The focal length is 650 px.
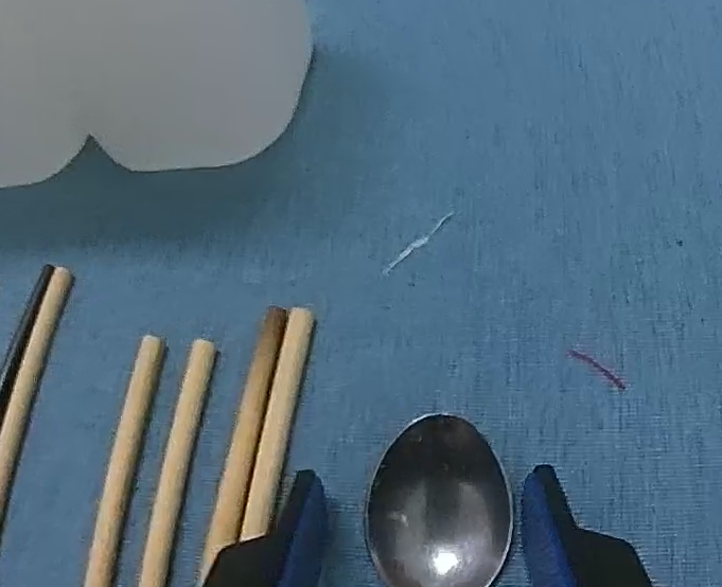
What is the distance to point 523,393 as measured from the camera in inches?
5.16

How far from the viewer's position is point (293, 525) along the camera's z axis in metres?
0.10

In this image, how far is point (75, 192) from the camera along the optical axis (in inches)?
7.72

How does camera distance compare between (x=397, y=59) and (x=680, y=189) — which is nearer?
(x=680, y=189)

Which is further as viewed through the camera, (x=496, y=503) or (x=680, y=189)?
(x=680, y=189)

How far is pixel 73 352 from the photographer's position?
16.5 cm

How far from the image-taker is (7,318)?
0.18m

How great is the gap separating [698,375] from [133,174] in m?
0.17

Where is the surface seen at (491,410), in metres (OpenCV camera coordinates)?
(0.027, 0.024, 0.131)

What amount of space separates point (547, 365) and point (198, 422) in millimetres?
79

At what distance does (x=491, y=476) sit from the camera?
0.12 m

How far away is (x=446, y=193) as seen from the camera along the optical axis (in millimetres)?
160

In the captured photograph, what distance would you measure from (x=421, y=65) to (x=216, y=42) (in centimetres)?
6.6

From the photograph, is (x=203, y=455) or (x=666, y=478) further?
(x=203, y=455)

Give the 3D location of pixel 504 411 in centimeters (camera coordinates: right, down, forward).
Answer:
(2.9, 2.4, 13.0)

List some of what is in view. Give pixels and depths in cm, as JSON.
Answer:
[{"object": "metal spoon", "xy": [440, 536], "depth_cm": 11.4}]

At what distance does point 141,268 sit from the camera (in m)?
0.17

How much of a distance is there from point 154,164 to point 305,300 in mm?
71
